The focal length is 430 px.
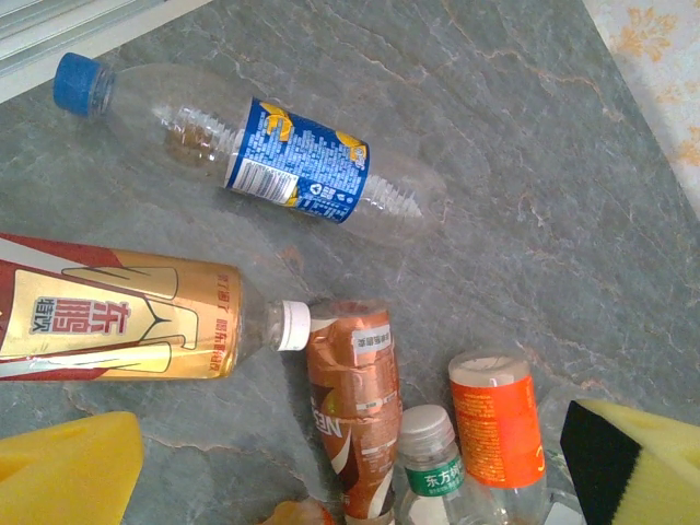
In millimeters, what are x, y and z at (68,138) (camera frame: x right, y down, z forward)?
(-164, -74, 252)

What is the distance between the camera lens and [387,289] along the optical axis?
33.2 centimetres

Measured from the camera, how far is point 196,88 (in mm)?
234

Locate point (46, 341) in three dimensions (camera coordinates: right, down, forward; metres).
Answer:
(-0.130, 0.034, 0.186)

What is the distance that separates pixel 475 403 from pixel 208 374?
18.4 centimetres

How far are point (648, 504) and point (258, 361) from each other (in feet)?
0.81

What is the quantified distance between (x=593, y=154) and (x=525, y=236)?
0.14m

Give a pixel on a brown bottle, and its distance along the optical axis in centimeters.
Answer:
(356, 399), 25.2 centimeters

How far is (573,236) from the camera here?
421 mm

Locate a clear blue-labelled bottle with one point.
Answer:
(296, 159)

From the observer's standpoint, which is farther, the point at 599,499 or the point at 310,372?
the point at 310,372

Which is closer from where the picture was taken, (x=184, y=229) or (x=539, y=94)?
(x=184, y=229)

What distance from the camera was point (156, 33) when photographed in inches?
10.92

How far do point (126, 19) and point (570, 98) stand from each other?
405mm

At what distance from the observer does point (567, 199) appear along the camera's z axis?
0.42 metres

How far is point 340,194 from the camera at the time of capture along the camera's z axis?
261 millimetres

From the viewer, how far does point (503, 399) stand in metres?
0.29

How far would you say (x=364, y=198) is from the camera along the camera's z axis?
10.50 inches

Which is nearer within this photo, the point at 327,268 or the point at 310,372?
the point at 310,372
